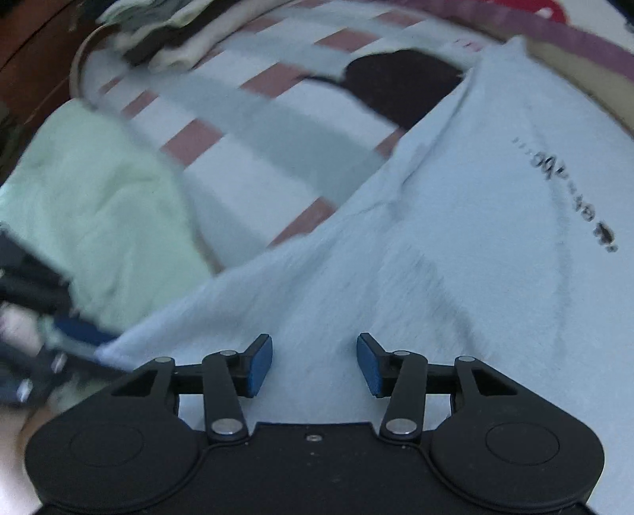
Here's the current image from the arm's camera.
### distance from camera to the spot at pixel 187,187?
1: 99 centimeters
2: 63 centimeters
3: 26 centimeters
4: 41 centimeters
3

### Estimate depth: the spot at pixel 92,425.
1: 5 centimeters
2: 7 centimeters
1

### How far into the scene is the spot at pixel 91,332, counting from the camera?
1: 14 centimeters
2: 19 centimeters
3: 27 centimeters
1

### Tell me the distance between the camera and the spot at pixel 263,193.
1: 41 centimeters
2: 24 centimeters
2

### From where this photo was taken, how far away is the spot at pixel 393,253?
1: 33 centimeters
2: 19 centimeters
2

